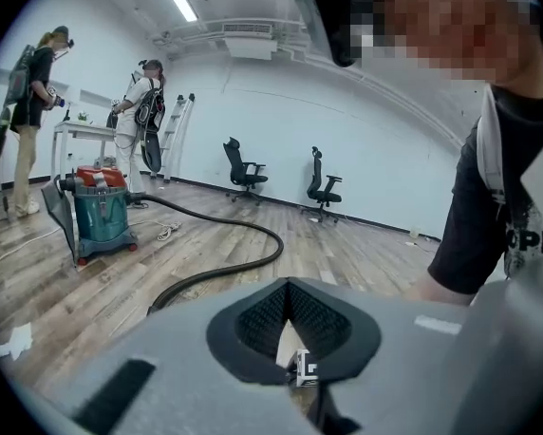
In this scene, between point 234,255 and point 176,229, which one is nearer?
point 234,255

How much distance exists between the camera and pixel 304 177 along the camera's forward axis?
2693 mm

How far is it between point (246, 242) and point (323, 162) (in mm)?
2285

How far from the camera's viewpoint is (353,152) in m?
2.46

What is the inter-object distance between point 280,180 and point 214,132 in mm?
1709

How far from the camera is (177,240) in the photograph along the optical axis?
0.90 meters

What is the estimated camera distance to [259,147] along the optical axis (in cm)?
261.3

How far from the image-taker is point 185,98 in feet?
7.82

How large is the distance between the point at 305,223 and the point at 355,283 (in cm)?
117.6

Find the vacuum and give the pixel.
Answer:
(102, 217)

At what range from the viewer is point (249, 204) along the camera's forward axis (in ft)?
7.67

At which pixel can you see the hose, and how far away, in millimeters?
(280, 246), 1125 millimeters

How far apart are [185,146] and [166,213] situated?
2.23m

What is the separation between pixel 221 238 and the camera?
107.2cm

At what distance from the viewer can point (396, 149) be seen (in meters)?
2.31

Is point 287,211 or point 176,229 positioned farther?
point 287,211

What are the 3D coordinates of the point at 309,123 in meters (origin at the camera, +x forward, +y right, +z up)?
(2.401, 0.720, 1.818)

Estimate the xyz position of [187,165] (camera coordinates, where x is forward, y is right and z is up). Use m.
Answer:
(2.813, -1.844, 1.099)

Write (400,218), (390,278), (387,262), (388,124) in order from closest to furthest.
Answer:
1. (390,278)
2. (387,262)
3. (388,124)
4. (400,218)
